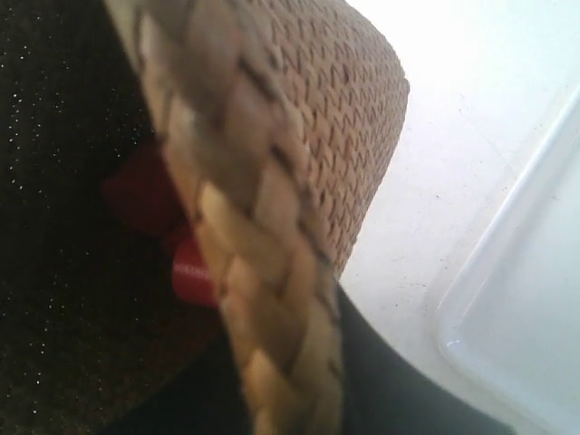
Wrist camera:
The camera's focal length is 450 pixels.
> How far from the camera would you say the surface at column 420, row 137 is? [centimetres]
37.4
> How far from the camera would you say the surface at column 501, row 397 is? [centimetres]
29.3
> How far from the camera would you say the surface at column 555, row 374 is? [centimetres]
29.0
